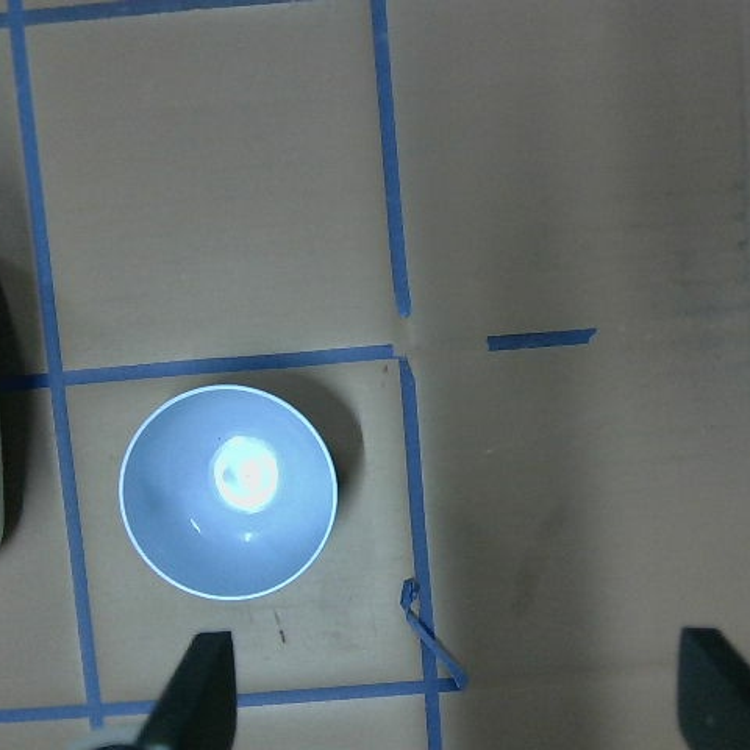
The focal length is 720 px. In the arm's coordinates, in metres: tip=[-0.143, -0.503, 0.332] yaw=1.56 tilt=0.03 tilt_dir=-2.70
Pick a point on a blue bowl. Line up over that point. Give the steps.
Blue bowl: at (228, 483)
Going straight down, the gripper lands at: (428, 420)
Gap right in the picture: about -0.138 m
Gap up in the picture: about -0.042 m
Picture right, in the arm's axes = (cos(yaw), sin(yaw)) = (cos(1.56), sin(1.56)) = (0.011, 1.000)
Picture up, in the arm's axes = (-sin(yaw), cos(yaw)) = (-1.000, 0.011)
Move = gap right * picture right + gap up * picture up = -0.138 * (0.011, 1.000) + (-0.042) * (-1.000, 0.011) = (0.040, -0.138) m
Target = tip + move = (-0.143, -0.503) + (0.040, -0.138) = (-0.103, -0.641) m
Distance to move = sqrt(0.040^2 + (-0.138)^2) = 0.144 m
Lined up to begin with (within 0.02 m)? 0.144 >= 0.02, so no
